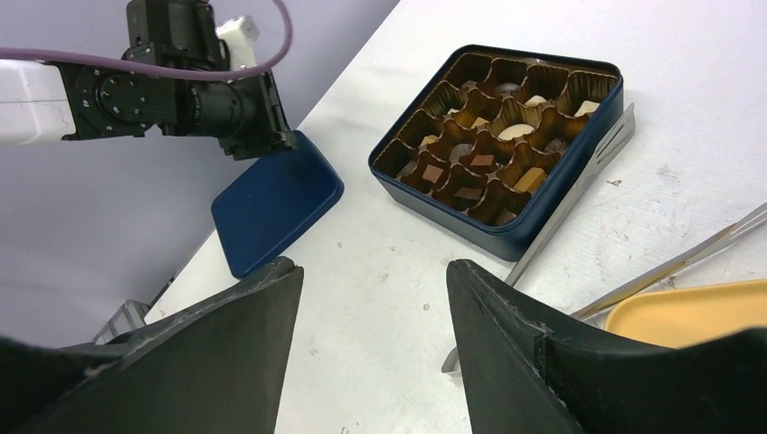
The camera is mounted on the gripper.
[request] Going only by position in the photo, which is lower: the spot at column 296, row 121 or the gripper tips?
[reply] The gripper tips are lower in the photo.
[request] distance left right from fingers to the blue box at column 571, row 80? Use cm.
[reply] 17.9 centimeters to the right, more or less.
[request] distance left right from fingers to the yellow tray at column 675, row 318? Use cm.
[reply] 20.7 centimeters to the right, more or less.
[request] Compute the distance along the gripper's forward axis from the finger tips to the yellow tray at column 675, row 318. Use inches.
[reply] Approximately 1.4 inches.
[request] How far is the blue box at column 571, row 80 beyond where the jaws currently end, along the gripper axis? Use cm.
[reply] 24.4 centimeters along the approach axis.
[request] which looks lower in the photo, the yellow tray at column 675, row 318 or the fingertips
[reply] The yellow tray at column 675, row 318 is lower in the photo.
